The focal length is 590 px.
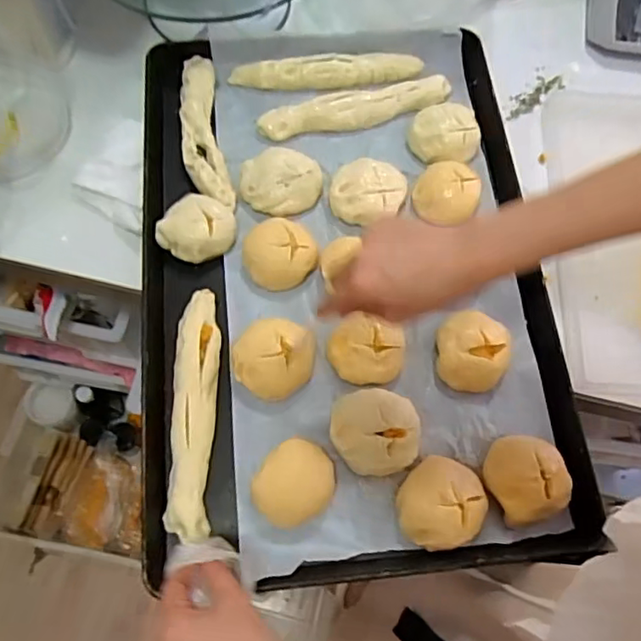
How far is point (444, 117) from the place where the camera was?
0.66 metres

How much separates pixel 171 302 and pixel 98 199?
151mm

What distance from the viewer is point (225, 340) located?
0.57 metres

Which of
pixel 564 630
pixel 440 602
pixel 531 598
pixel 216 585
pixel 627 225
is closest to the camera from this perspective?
pixel 564 630

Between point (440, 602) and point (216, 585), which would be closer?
point (216, 585)

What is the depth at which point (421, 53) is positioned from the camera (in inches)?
28.75

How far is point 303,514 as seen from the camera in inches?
19.62

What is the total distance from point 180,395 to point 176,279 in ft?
0.41

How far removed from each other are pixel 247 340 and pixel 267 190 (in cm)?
17.6

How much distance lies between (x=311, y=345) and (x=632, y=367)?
324 millimetres

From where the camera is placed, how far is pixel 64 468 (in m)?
1.24

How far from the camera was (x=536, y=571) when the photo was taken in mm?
492

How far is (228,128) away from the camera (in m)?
0.68

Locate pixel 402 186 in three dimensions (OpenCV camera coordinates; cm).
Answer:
(8.7, -14.4, 62.9)

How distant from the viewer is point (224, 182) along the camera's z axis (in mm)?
635

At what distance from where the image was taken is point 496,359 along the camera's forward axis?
54.8 cm

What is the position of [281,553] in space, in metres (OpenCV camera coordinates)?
(-0.033, 0.199, 0.502)

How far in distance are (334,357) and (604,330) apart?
0.28 meters

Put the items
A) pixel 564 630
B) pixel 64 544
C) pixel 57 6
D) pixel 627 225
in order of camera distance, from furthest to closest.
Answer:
pixel 64 544 > pixel 57 6 > pixel 627 225 > pixel 564 630

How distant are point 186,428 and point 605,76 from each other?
65.7 centimetres

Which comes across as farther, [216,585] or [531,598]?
[531,598]

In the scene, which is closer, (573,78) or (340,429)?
(340,429)

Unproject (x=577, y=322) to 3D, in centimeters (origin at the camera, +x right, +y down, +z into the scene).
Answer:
(26.1, 0.2, 59.5)
